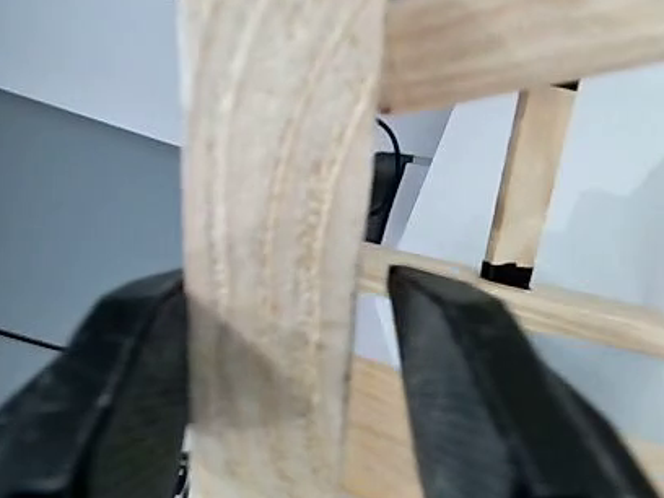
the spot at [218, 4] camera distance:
7.3 cm
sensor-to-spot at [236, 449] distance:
8.5 cm
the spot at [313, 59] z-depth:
7.5 cm
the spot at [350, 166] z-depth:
7.7 cm
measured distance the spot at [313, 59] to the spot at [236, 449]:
6.6 cm
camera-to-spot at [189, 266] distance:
7.8 cm
